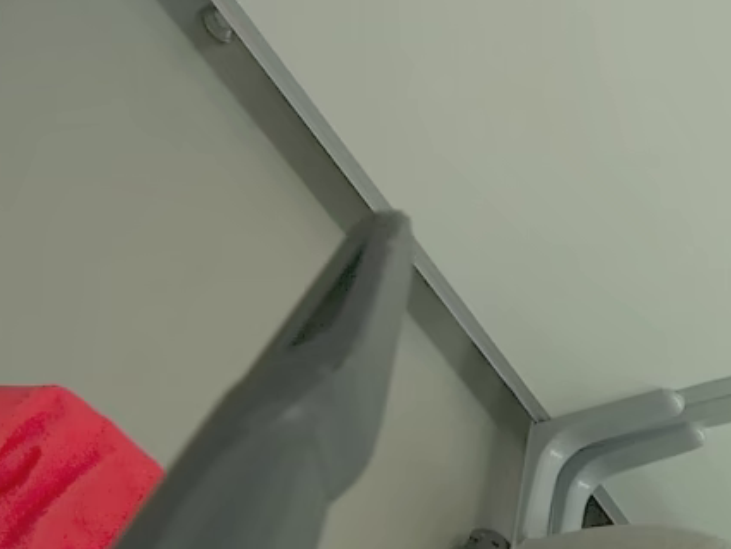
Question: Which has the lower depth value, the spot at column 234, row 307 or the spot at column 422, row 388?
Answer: the spot at column 234, row 307

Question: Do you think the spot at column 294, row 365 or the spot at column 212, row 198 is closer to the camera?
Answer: the spot at column 294, row 365

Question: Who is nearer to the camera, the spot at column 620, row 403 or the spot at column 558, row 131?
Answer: the spot at column 558, row 131

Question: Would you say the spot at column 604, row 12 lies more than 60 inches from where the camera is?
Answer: no

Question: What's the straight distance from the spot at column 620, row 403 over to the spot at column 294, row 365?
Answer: 35.8 inches

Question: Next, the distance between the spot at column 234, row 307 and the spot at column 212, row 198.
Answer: 3.8 inches

